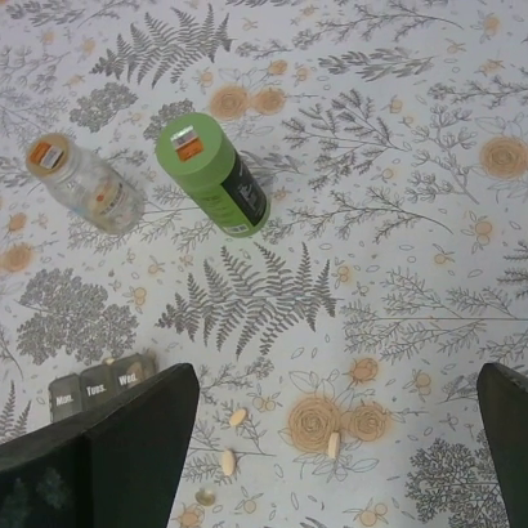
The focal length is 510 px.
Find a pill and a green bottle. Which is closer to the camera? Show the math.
Pill: at (227, 459), depth ≈ 38.3 cm
Green bottle: at (196, 152), depth ≈ 34.2 cm
Depths: 34.2 < 38.3
Closer to the camera: green bottle
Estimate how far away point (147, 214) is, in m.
0.465
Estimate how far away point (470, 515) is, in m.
0.348
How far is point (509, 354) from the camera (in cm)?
37.2
